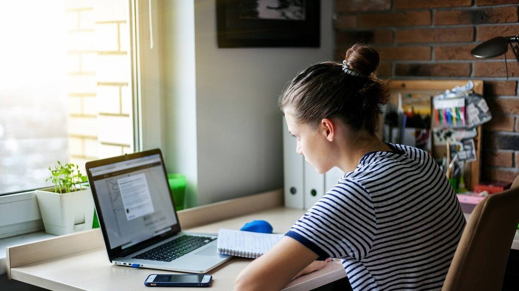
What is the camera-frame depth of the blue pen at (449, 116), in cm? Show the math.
Edges: (448, 108), (450, 125)
Actual size across the view ≈ 6.7 cm
Apparent size = √((450 - 448)² + (125 - 108)²) = 17 px
Focal length ≈ 580 px
Distance from the camera = focal length · actual size / apparent size = 580 · 6.7 / 17 = 228.6 cm
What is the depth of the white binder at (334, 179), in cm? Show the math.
Edges: (324, 190), (343, 172)
Actual size across the view ≈ 10.4 cm
Apparent size = √((343 - 324)² + (190 - 172)²) = 26 px
Distance from the camera = focal length · actual size / apparent size = 580 · 10.4 / 26 = 232.0 cm
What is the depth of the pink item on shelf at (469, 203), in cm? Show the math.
Edges: (457, 197), (485, 197)
Actual size across the view ≈ 10.3 cm
Apparent size = 485 - 457 = 28 px
Distance from the camera = focal length · actual size / apparent size = 580 · 10.3 / 28 = 213.4 cm
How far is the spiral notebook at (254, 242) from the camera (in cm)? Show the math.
Edges: (218, 231), (283, 237)
Actual size across the view ≈ 19.4 cm
Apparent size = √((283 - 218)² + (237 - 231)²) = 65 px
Distance from the camera = focal length · actual size / apparent size = 580 · 19.4 / 65 = 173.1 cm
